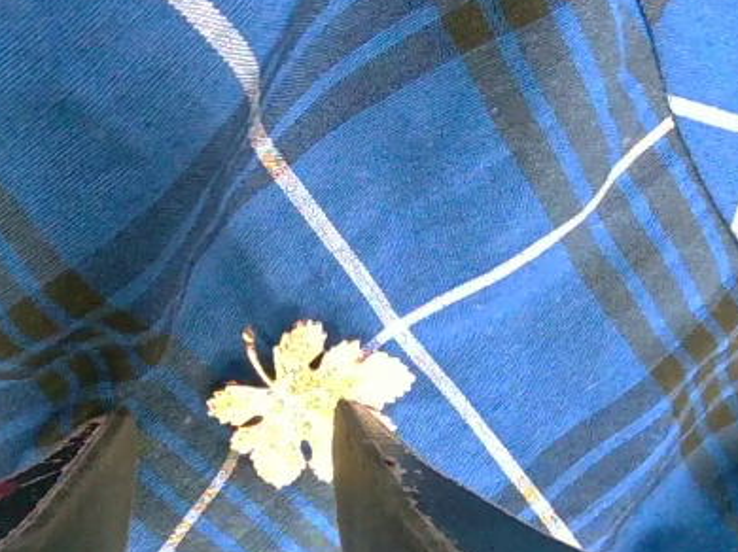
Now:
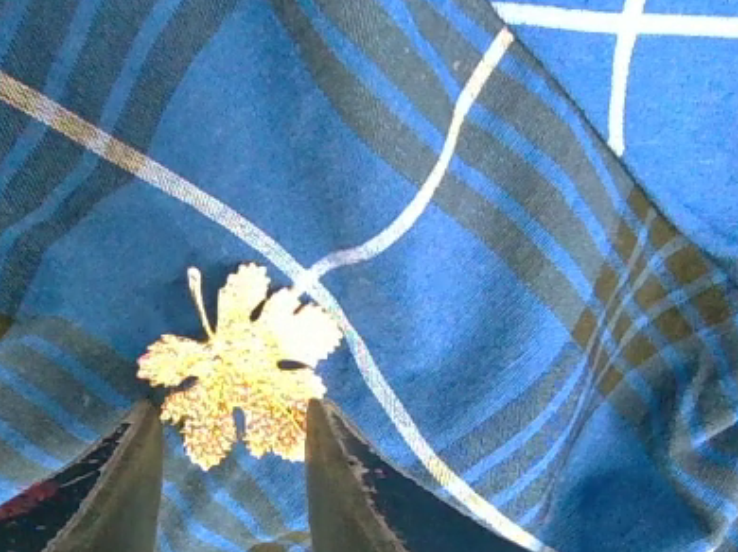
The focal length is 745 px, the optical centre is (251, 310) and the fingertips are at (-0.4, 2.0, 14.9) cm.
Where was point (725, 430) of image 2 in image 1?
out of view
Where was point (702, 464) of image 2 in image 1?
out of view
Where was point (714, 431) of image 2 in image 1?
out of view
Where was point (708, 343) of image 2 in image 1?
out of view
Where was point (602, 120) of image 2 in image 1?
[730, 207]
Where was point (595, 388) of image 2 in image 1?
[678, 447]
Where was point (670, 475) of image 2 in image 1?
out of view
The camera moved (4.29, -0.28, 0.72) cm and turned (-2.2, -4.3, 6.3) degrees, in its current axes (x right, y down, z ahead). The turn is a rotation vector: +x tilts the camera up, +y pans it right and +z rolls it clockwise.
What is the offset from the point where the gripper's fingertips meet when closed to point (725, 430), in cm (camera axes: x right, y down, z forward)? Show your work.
In image 1: out of view, so can't triangulate
Depth ≈ 15.4 cm
Right of the camera ≈ 10.0 cm
Down from the camera ≈ 2.5 cm
Offset = (right, down, depth) − fingertips = (10.0, 2.5, 15.4) − (-0.4, 2.0, 14.9) = (10.4, 0.5, 0.5) cm
If I closed now, would that point be between the fingertips? no
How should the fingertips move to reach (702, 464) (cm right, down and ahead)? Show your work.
In image 1: out of view, so can't triangulate
Depth ≈ 15.4 cm
Right of the camera ≈ 9.5 cm
Down from the camera ≈ 3.2 cm
Offset = (right, down, depth) − fingertips = (9.5, 3.2, 15.4) − (-0.4, 2.0, 14.9) = (9.9, 1.2, 0.5) cm
If I closed now, would that point be between the fingertips? no
